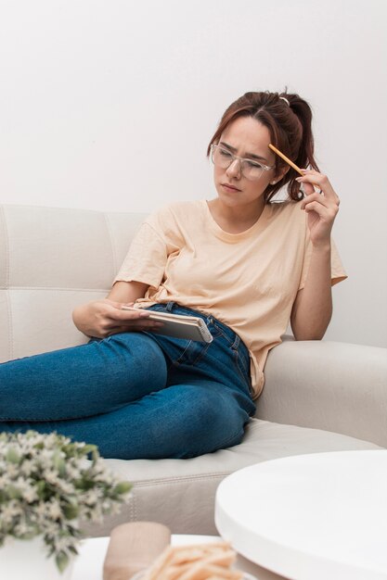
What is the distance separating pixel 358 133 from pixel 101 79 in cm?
92

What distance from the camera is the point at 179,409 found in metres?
1.43

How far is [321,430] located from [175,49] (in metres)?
1.26

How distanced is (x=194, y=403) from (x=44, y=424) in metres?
0.28

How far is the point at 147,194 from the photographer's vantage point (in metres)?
2.31

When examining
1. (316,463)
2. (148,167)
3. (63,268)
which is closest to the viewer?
(316,463)

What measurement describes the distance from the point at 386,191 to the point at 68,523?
219 cm

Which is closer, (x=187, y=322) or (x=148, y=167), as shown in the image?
(x=187, y=322)

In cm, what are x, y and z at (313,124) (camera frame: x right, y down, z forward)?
(40, -55, 258)

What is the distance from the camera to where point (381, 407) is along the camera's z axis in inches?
61.9

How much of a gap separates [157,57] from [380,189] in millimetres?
889

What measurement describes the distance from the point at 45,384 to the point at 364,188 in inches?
61.8

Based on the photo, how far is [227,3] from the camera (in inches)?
94.3

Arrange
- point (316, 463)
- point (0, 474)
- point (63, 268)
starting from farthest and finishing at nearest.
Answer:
point (63, 268), point (316, 463), point (0, 474)

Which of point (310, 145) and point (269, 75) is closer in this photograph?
point (310, 145)

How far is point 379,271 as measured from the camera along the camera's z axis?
266 cm

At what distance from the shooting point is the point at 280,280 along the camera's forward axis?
1888mm

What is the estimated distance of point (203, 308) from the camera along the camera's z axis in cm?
185

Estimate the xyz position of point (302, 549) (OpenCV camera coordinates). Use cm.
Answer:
(11, 27, 81)

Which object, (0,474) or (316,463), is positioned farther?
(316,463)

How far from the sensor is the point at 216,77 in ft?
7.86

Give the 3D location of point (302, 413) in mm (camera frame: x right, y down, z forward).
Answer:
(244, 278, 1740)

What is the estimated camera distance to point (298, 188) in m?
2.04
